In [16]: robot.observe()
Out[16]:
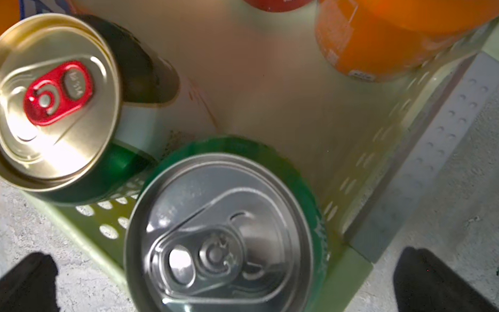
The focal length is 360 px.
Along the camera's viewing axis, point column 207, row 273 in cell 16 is 10 centimeters out.
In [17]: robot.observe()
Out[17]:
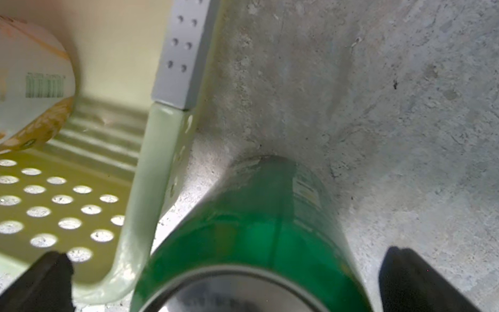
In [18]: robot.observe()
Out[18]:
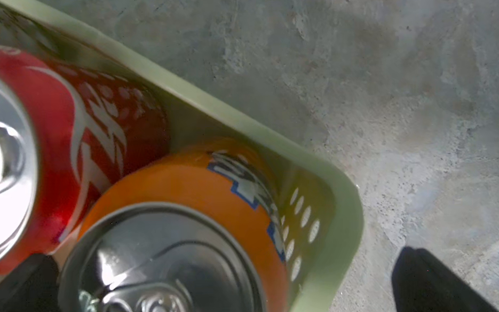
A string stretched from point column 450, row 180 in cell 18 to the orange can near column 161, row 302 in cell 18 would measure 17 centimeters.
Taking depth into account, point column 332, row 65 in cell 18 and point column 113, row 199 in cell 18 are 15 centimeters apart.
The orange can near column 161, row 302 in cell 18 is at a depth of 9 centimeters.
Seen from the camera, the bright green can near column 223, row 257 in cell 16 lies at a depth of 11 centimeters.
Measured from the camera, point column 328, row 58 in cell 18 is 20 centimeters away.
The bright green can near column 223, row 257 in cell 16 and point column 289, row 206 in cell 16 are 2 centimeters apart.
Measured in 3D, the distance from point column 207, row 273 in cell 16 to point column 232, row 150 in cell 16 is 3 centimeters.
